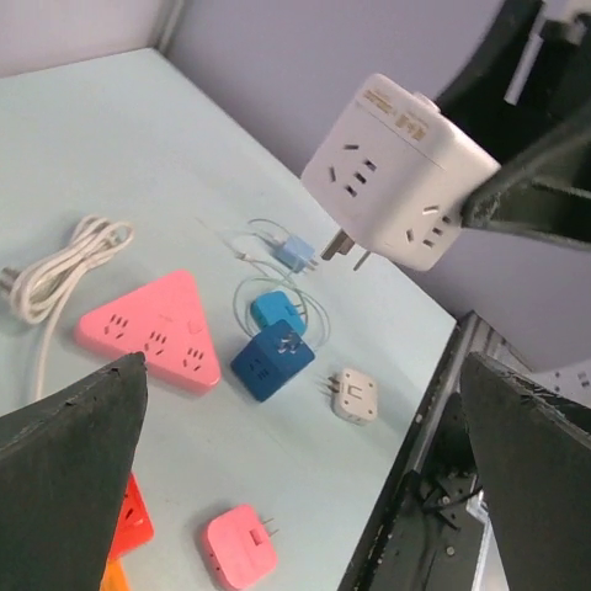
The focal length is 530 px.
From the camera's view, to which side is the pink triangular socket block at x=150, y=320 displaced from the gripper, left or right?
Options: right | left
left
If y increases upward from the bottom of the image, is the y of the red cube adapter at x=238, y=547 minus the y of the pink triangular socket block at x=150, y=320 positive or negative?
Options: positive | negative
negative
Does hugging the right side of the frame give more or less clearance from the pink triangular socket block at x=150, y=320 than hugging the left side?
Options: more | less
more
